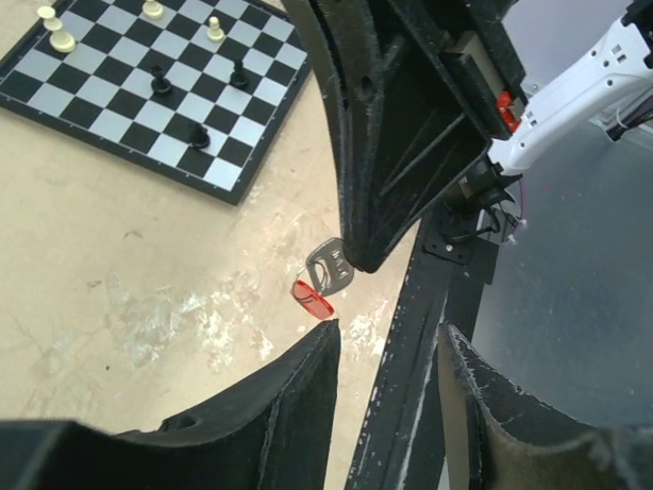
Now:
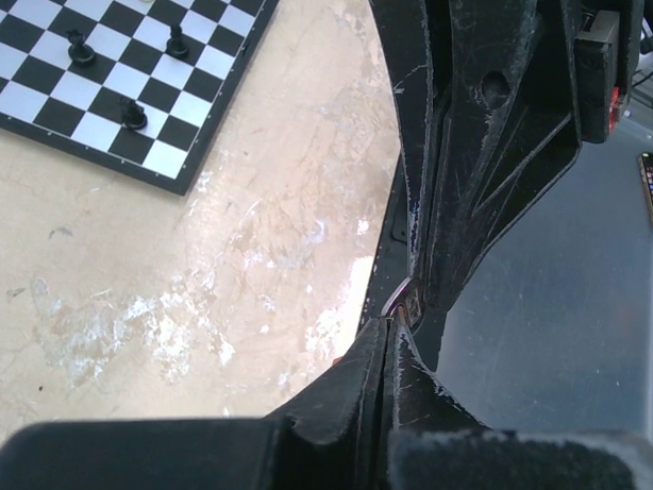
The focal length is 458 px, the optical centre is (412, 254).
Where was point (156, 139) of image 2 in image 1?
[216, 157]
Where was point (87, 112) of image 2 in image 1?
[162, 133]
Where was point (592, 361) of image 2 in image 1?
[626, 382]
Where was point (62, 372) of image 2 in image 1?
[125, 355]
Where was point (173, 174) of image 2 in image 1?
[229, 187]
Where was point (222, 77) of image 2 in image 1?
[276, 104]
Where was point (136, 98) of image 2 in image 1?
[202, 121]
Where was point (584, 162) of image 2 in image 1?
[615, 183]
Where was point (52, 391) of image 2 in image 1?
[116, 371]
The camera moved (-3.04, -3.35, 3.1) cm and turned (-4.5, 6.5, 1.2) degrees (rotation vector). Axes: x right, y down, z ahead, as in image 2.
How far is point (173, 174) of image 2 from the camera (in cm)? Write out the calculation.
Same point in image 1: (229, 187)
Lens distortion: small
Without the rotation = (229, 187) rotated by (4.5, -6.5, -1.2) degrees = (160, 150)
Parallax in y = 150 - 174 = -24 px
Pixels from centre = 150 - 254 = -104 px
Depth = (focal length * move down - pixels from centre * move ahead) / parallax = (458 * (-3.35) - (-104) * 3.1) / (-24) = (-1534.3 - (-322.4)) / (-24) = -1211.9 / (-24) = 50.5 cm
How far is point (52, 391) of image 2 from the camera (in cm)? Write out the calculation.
Same point in image 1: (116, 371)
Lens distortion: small
Without the rotation = (116, 371) rotated by (4.5, -6.5, -1.2) degrees = (45, 349)
Parallax in y = 349 - 391 = -42 px
Pixels from centre = 349 - 254 = 95 px
Depth = (focal length * move down - pixels from centre * move ahead) / parallax = (458 * (-3.35) - 95 * 3.1) / (-42) = (-1534.3 - 294.5) / (-42) = -1828.8 / (-42) = 43.5 cm
